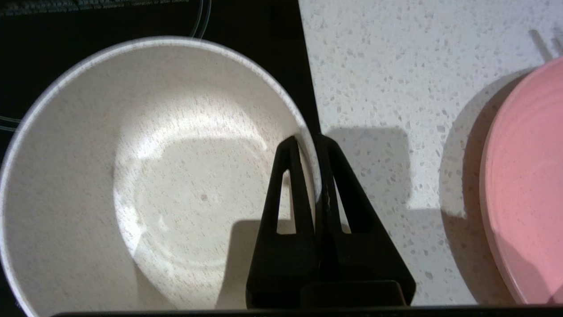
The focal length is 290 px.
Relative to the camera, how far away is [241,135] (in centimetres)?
15.8

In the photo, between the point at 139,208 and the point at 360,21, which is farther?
the point at 360,21

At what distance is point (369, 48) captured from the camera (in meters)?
0.19

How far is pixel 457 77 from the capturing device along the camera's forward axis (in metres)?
0.19

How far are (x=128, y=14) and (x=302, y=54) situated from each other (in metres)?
0.12

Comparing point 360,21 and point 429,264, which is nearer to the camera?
point 429,264

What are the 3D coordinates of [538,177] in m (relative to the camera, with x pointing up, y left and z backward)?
(-0.011, -0.144, -0.161)

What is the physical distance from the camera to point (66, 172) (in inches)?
5.33

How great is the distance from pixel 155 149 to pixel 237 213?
0.06 metres

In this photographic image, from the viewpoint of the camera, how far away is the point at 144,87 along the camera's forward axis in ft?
0.47

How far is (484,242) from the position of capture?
157 mm

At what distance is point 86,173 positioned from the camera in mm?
142

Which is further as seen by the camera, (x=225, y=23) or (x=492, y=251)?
(x=225, y=23)

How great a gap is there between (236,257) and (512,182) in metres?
0.16

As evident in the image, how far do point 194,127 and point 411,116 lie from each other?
0.422 ft

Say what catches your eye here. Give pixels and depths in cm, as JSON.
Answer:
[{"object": "pink plate", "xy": [531, 185], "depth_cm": 16.0}, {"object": "black cooktop", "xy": [246, 25], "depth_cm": 19.2}, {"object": "speckled counter", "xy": [397, 65], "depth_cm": 18.9}, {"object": "white bowl", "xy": [153, 176], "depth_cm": 15.7}]

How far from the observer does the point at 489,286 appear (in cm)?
15.0

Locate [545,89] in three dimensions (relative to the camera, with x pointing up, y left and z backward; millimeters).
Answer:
(41, -155, -170)
